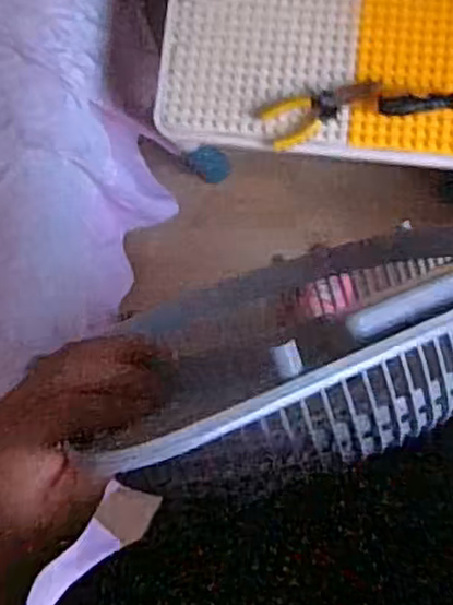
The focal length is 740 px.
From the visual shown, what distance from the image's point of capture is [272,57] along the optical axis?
3.094 ft

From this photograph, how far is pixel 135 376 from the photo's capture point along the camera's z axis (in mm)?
352

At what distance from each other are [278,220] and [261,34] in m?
0.518

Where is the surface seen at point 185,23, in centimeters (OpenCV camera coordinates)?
(-5.7, -37.7, 95.6)

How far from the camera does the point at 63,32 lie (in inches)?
39.70

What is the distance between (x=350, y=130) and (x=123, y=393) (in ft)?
2.206

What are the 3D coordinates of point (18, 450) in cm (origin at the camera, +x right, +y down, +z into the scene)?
(-9.2, 6.3, 34.7)

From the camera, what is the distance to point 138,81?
1.250 meters

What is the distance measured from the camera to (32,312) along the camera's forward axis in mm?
1050

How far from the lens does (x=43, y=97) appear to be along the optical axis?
39.60 inches

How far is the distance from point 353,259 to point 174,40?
0.513m

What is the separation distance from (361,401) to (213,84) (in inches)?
26.94

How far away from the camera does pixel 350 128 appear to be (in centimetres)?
93.3

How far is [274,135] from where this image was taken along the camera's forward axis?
940 millimetres

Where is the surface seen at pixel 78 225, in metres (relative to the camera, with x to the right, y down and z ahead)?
(-0.214, -0.116, 1.075)

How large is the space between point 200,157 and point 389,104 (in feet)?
1.787

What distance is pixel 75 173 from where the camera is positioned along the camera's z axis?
1056 mm
